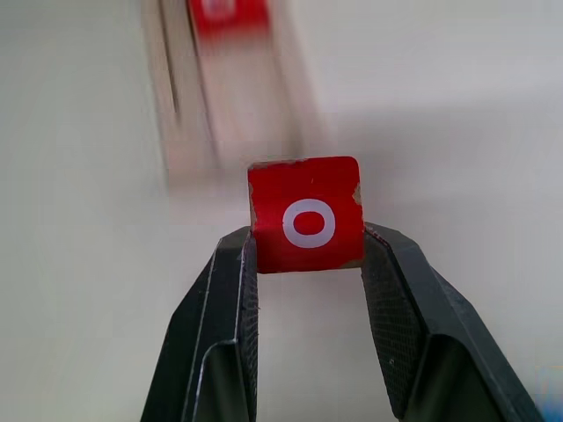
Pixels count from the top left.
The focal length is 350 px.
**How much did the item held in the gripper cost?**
The photo doesn't show its price, so I can't tell.

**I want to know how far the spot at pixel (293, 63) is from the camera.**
14.4 cm.

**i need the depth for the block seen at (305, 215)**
9.3 cm.

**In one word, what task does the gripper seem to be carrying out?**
Grasping

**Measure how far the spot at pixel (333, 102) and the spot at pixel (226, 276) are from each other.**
10.0 cm.

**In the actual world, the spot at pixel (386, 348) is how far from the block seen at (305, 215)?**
3.8 cm.

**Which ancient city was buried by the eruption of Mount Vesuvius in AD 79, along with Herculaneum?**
Pompeii

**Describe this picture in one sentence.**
A black two-fingered gripper holds a red block marked with a white O above a blurry pale surface, with a light-coloured holder and another red piece in the background.

